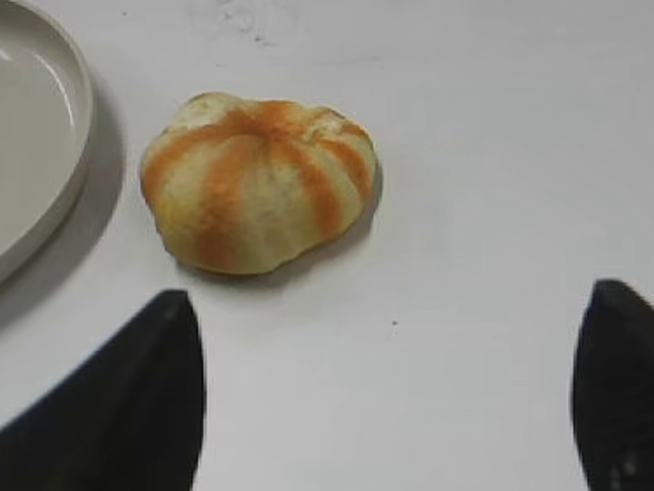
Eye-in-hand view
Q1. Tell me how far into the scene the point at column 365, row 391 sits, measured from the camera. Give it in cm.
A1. It's about 36.7 cm away.

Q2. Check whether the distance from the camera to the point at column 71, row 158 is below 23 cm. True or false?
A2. false

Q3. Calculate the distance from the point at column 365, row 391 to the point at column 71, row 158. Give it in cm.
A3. About 18.8 cm, straight-line.

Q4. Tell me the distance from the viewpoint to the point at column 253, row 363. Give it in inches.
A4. About 15.0 in.

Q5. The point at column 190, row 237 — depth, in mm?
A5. Around 377 mm.

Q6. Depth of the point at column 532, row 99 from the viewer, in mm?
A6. Depth: 446 mm.

